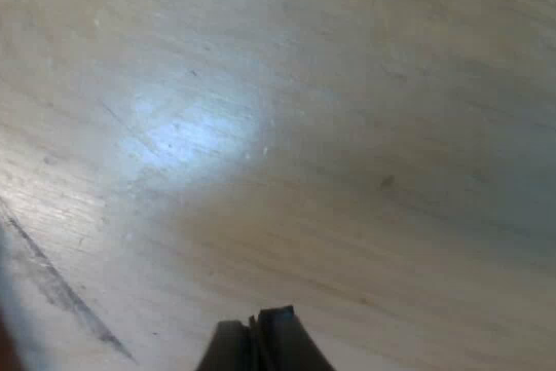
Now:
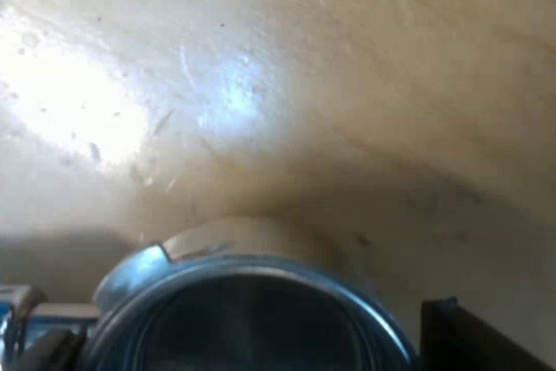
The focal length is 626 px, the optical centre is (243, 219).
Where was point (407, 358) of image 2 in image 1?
out of view
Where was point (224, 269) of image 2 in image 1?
out of view
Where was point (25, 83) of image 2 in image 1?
out of view
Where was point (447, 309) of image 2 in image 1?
on the gripper
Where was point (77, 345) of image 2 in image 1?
out of view
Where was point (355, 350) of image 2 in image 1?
out of view
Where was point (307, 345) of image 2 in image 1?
out of view
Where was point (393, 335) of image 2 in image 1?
out of view
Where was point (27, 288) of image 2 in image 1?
out of view
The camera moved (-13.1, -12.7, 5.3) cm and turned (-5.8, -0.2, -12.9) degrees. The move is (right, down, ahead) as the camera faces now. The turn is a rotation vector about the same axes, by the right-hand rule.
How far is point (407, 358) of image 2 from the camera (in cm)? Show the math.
Match in image 1: out of view, so can't triangulate
Depth by eye ≈ 10.5 cm
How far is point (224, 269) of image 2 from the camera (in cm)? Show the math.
Match in image 1: out of view, so can't triangulate
Depth by eye ≈ 10.1 cm
